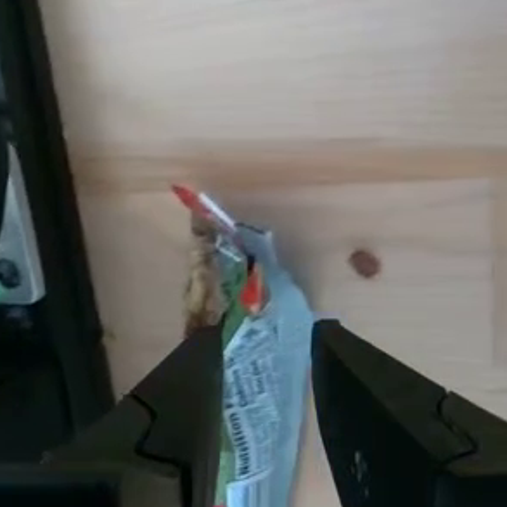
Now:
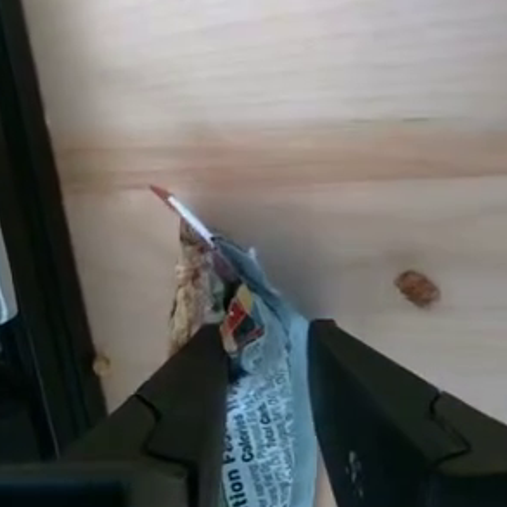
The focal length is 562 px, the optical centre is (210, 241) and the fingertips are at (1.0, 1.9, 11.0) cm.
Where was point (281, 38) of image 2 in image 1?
[263, 78]
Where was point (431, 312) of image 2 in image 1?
[375, 281]
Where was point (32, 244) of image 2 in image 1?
[53, 237]
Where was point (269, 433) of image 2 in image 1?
[259, 383]
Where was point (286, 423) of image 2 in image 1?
[273, 373]
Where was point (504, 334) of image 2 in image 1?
[426, 296]
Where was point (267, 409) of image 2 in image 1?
[257, 363]
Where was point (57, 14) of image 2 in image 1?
[76, 49]
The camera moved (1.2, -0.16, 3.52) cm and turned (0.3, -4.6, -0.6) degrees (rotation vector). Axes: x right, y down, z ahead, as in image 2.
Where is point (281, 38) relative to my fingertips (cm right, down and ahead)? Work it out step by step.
Same point in image 1: (263, 78)
Lens distortion: small
With the camera's turn undone = (263, 78) rotated by (-0.3, 4.6, 0.6) degrees = (311, 80)
Shift in y = 80 - 38 = 42 px
Pixels from centre = 80 - 241 = -161 px
Depth = (focal length × move down - pixels from centre × move ahead) / shift = (562 × (-0.16) - (-161) × 3.52) / 42 = (-89.92 - (-566.72)) / 42 = 476.8 / 42 = 11.4 cm
Right of the camera = (x - centre x) × depth / focal length = (281 - 210) × 11.4 / 562 = 1.4 cm
Down from the camera = (y - centre y) × depth / focal length = (38 - 241) × 11.4 / 562 = -4.1 cm
Offset = (right, down, depth) - fingertips = (1.4, -4.1, 11.4) - (1.0, 1.9, 11.0) = (0.4, -6.0, 0.4) cm
Between the fingers? no
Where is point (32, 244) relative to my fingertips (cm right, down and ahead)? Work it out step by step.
Same point in image 1: (53, 237)
Lens distortion: small
With the camera's turn undone = (53, 237) rotated by (-0.3, 4.6, 0.6) degrees = (101, 239)
Shift in x = 101 - 32 = 69 px
Pixels from centre = 101 - 210 = -109 px
Depth = (focal length × move right - pixels from centre × move ahead) / shift = (562 × 1.2 - (-109) × 3.52) / 69 = (674.4 - (-383.68)) / 69 = 1058.08 / 69 = 15.3 cm
Right of the camera = (x - centre x) × depth / focal length = (32 - 210) × 15.3 / 562 = -4.8 cm
Down from the camera = (y - centre y) × depth / focal length = (244 - 241) × 15.3 / 562 = 0.1 cm
Offset = (right, down, depth) - fingertips = (-4.8, 0.1, 15.3) - (1.0, 1.9, 11.0) = (-5.8, -1.8, 4.3) cm
Between the fingers? no
